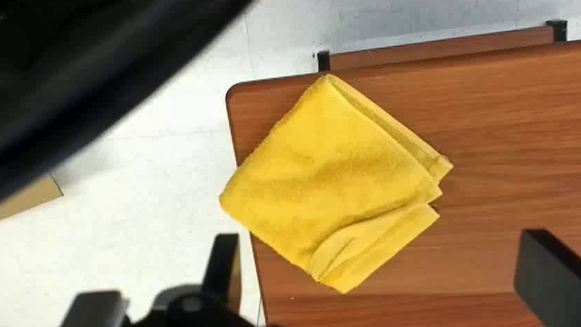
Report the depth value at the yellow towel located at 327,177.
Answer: 19 inches.
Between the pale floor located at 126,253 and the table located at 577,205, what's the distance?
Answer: 48 inches.
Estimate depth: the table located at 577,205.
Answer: 18 inches.
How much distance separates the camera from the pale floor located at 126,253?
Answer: 56 inches.
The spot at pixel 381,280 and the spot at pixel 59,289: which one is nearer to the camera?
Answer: The spot at pixel 381,280.
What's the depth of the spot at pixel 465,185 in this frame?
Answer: 19 inches.
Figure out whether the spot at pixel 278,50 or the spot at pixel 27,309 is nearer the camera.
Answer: The spot at pixel 278,50.
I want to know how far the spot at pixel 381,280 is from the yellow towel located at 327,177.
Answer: 5 inches.
